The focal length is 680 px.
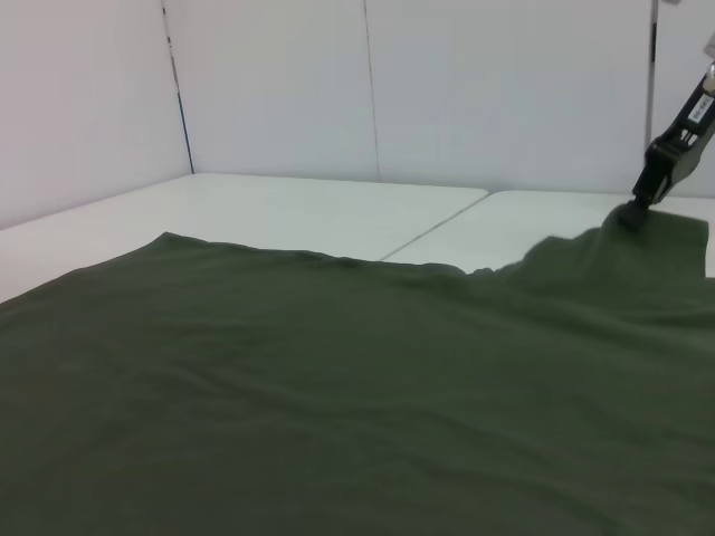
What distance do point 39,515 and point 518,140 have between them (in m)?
0.723

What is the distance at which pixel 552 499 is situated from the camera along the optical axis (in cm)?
32.8

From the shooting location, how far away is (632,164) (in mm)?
825

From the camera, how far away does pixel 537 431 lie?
0.381 metres

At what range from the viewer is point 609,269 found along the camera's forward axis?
566 millimetres

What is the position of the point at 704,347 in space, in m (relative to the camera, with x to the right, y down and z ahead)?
(0.233, 0.050, 0.451)

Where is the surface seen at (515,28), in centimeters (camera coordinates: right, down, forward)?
(20.5, -30.1, 84.6)

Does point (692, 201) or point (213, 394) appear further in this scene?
point (692, 201)

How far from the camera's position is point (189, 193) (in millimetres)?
1053

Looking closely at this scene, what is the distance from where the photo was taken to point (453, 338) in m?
0.499

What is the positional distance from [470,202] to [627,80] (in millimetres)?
226

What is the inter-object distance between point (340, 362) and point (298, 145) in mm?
656

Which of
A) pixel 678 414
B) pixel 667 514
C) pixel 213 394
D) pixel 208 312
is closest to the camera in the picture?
pixel 667 514

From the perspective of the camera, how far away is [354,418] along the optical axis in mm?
411

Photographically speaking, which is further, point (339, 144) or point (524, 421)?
point (339, 144)

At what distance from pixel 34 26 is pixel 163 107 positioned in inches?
9.22

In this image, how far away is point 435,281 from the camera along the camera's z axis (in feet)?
1.948

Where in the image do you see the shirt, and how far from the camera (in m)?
(336,391), 0.443 m
